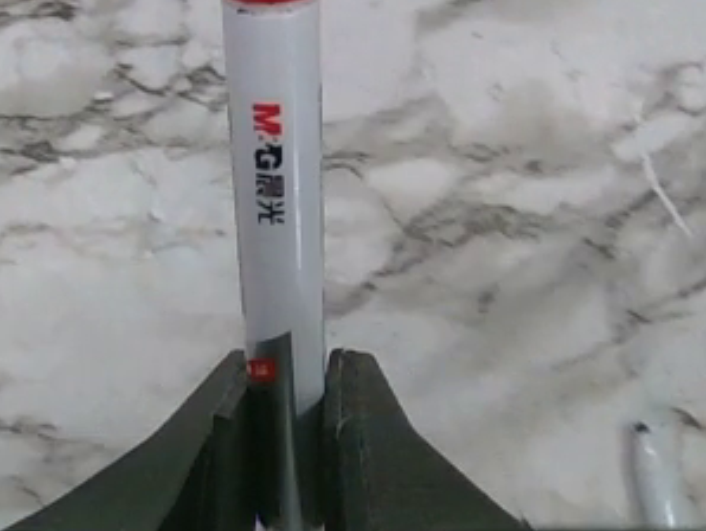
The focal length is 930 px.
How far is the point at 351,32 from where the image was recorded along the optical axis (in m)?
0.23

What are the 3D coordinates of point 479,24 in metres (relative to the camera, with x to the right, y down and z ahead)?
(0.032, -0.061, 0.235)

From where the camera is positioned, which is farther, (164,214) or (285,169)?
(164,214)

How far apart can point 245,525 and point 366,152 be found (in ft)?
0.41

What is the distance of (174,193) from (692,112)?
13.8 cm

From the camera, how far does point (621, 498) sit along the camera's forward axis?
23.7cm

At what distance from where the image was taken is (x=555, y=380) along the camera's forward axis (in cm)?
23.5

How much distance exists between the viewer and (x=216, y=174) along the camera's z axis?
218 mm

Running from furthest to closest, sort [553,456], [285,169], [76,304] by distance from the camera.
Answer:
[553,456] > [76,304] > [285,169]

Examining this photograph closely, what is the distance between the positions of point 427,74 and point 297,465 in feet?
0.43

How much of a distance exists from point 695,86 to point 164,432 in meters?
0.19

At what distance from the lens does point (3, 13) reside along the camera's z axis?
209 mm

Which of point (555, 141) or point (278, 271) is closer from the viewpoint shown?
point (278, 271)

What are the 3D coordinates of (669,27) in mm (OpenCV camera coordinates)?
(84, -63, 247)

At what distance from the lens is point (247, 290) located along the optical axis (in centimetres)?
11.2

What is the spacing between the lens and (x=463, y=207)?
0.760 ft

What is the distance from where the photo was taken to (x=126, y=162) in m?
0.21
